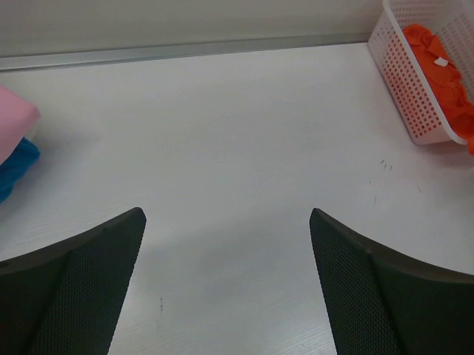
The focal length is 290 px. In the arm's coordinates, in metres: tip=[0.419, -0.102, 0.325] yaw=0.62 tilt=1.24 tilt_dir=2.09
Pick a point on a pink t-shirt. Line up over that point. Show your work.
Pink t-shirt: at (15, 122)
Going straight down, the gripper lands at: (175, 258)
Error right in the image ≈ -0.188 m
Error up in the image ≈ 0.123 m
Image right, in the arm's axes = (cos(yaw), sin(yaw)) = (cos(0.62), sin(0.62)) = (0.814, 0.581)
Image up, in the arm's axes = (-sin(yaw), cos(yaw)) = (-0.581, 0.814)
Move = error right × image right + error up × image up = -0.188 × (0.814, 0.581) + 0.123 × (-0.581, 0.814) = (-0.224, -0.009) m
New position = tip + move = (0.419, -0.102) + (-0.224, -0.009) = (0.195, -0.111) m
Distance to move = √((-0.224)² + (-0.009)²) = 0.224 m
Lined up before the move (within 0.02 m)? 0.224 ≥ 0.02, so no
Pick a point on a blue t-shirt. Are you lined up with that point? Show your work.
Blue t-shirt: at (15, 166)
Going straight down, the gripper lands at: (175, 258)
Error right in the image ≈ -0.203 m
Error up in the image ≈ 0.093 m
Image right, in the arm's axes = (cos(yaw), sin(yaw)) = (cos(0.62), sin(0.62)) = (0.814, 0.581)
Image up, in the arm's axes = (-sin(yaw), cos(yaw)) = (-0.581, 0.814)
Move = error right × image right + error up × image up = -0.203 × (0.814, 0.581) + 0.093 × (-0.581, 0.814) = (-0.219, -0.042) m
New position = tip + move = (0.419, -0.102) + (-0.219, -0.042) = (0.200, -0.144) m
Distance to move = √((-0.219)² + (-0.042)²) = 0.223 m
Lined up (within 0.02 m)? 0.223 ≥ 0.02, so no
